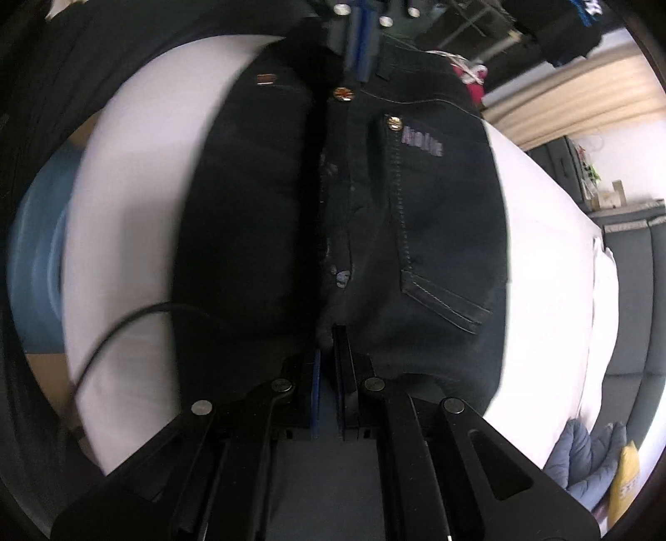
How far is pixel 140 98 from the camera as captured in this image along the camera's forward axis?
6.30 inches

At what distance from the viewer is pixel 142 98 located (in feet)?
0.53
